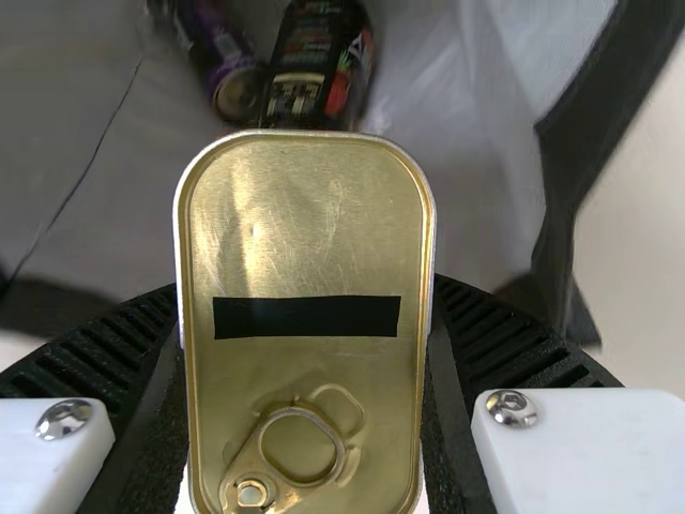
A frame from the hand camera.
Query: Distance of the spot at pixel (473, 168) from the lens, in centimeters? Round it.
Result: 29 centimeters
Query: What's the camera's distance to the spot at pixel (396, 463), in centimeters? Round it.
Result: 10 centimeters
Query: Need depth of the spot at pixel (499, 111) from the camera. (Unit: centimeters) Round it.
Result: 31 centimeters
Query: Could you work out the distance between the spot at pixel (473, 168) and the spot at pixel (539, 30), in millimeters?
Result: 134 millimeters
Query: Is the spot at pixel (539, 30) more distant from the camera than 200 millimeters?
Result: yes
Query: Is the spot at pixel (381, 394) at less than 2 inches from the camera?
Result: no
